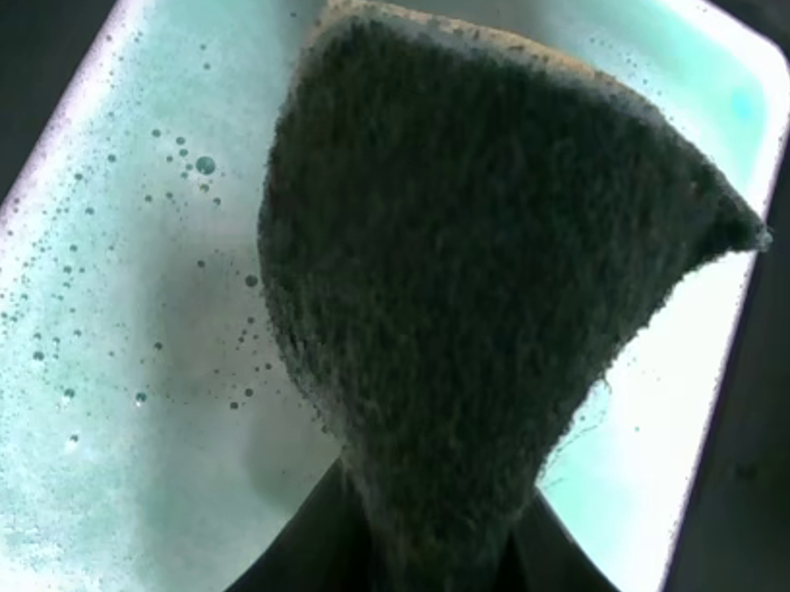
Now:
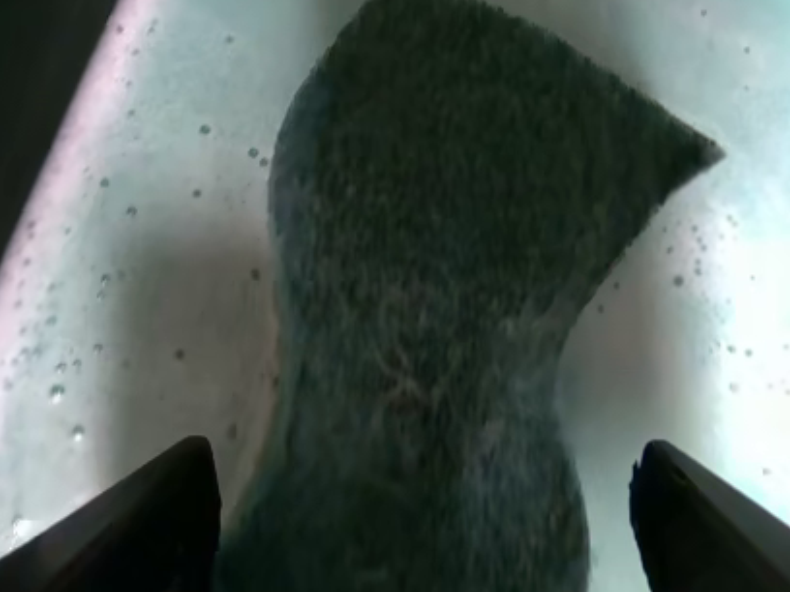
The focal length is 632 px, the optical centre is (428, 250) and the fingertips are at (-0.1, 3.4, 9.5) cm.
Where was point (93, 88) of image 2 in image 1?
[82, 86]
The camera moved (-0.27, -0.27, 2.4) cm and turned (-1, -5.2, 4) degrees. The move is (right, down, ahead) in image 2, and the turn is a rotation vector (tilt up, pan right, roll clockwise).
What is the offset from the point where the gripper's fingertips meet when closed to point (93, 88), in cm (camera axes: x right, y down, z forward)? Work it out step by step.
In image 1: (82, 86)
Lens distortion: small
Corrected for the turn = (82, 86) rotated by (1, 5.2, -4) degrees = (142, 103)
Shift in x = 142 − 93 = 49 px
Pixels from centre = 142 − 428 = -286 px
Depth = (focal length × move right − pixels from centre × move ahead) / shift = (632 × (-0.27) − (-286) × 2.4) / 49 = (-170.64 − (-686.4)) / 49 = 515.76 / 49 = 10.5 cm
Right of the camera = (x − centre x) × depth / focal length = (93 − 428) × 10.5 / 632 = -5.6 cm
Down from the camera = (y − centre y) × depth / focal length = (88 − 250) × 10.5 / 632 = -2.7 cm
From the fingertips = (right, down, depth) − fingertips = (-5.6, -2.7, 10.5) − (-0.1, 3.4, 9.5) = (-5.5, -6.1, 1.0) cm
If I closed now, would that point be between the fingertips? no
